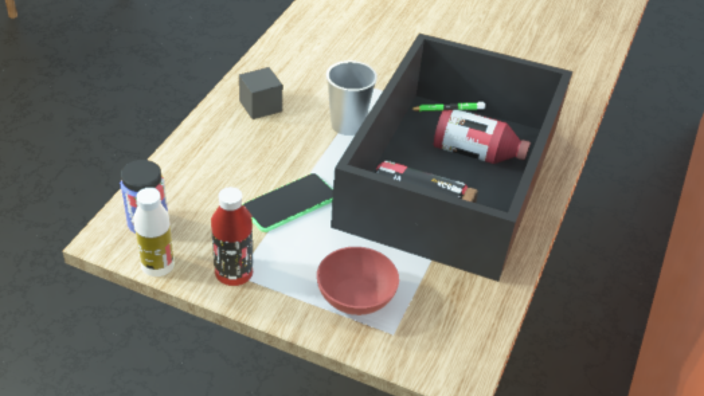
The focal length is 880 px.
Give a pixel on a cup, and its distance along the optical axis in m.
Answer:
(347, 101), 1.425 m

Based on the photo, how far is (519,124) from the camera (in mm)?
1530

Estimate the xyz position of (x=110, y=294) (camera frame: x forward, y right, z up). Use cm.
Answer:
(202.6, -56.8, -22.7)

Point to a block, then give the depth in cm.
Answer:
[261,93], 147.2 cm

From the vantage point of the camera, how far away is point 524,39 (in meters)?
1.730

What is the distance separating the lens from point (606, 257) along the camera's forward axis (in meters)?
2.224

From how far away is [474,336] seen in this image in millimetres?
1189

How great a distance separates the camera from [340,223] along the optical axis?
1.307 m

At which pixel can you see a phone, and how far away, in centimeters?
[289, 202], 134.5 centimeters

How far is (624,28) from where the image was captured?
1.778 metres

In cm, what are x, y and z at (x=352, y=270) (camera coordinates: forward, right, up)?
(124.5, 0.1, -10.3)

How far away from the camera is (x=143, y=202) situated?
1145 millimetres

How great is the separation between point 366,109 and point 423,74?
0.478 ft

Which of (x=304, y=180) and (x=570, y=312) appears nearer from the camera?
(x=304, y=180)

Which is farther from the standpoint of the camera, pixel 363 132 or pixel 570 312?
pixel 570 312

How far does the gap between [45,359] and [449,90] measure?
3.470 ft

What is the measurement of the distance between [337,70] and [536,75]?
0.323m

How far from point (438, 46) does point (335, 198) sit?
37.1cm

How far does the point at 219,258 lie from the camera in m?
1.192

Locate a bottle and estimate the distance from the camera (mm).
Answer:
(478,137), 1409 mm
